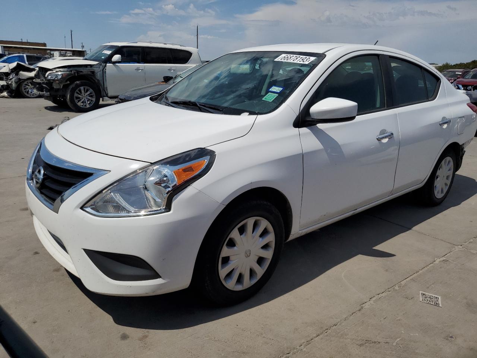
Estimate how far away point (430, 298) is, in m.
2.92
